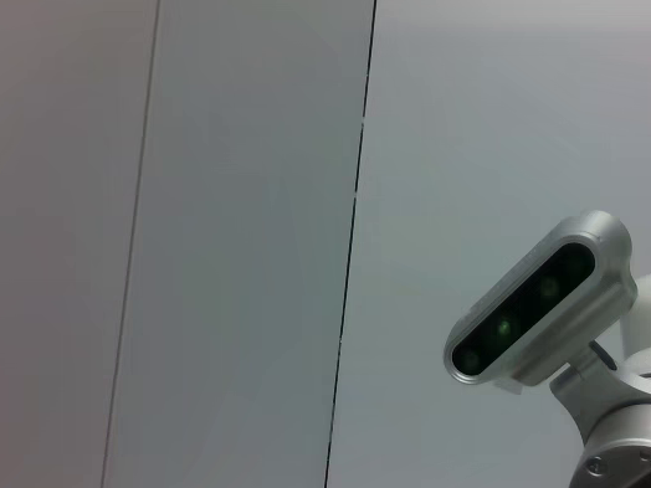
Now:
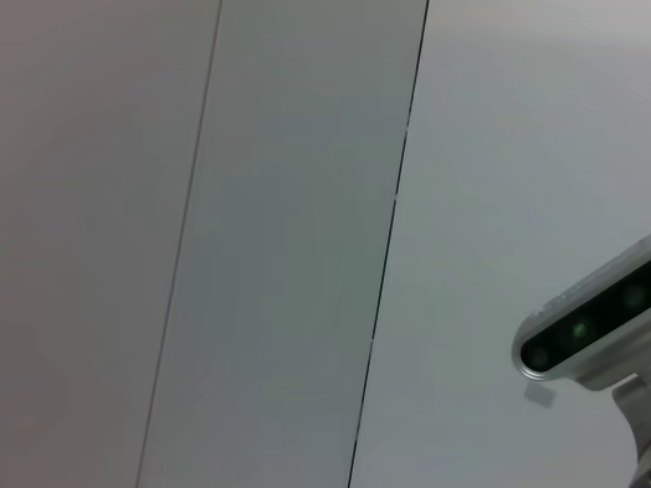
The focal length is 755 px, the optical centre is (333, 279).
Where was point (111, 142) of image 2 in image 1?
[50, 155]
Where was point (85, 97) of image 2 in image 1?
[18, 110]
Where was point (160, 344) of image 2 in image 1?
[117, 360]
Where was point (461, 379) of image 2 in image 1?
[431, 374]
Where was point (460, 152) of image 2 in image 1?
[417, 146]
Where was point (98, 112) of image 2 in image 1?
[34, 124]
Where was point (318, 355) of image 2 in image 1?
[285, 360]
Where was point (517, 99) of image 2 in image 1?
[470, 91]
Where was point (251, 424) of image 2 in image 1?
[219, 434]
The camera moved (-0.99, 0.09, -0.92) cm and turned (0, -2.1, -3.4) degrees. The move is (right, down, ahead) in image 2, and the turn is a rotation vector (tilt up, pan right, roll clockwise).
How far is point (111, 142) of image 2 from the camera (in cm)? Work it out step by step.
Same point in image 1: (50, 155)
Lens distortion: small
Without the rotation = (50, 155) rotated by (0, 2.1, 3.4) degrees = (89, 141)
Disparity in x = 89 - 111 = -22 px
Pixels from centre = 89 - 333 = -244 px
Depth = (focal length · move right - pixels from centre · move ahead) / disparity = (755 · (-0.99) - (-244) · (-0.92)) / (-22) = (-747.45 - 224.48) / (-22) = -971.93 / (-22) = 44.2 cm
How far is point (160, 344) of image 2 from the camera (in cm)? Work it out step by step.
Same point in image 1: (117, 360)
Lens distortion: small
Without the rotation = (117, 360) rotated by (0, 2.1, 3.4) degrees = (142, 347)
Disparity in x = 142 - 160 = -18 px
Pixels from centre = 142 - 333 = -191 px
Depth = (focal length · move right - pixels from centre · move ahead) / disparity = (755 · (-0.99) - (-191) · (-0.92)) / (-18) = (-747.45 - 175.72) / (-18) = -923.17 / (-18) = 51.3 cm
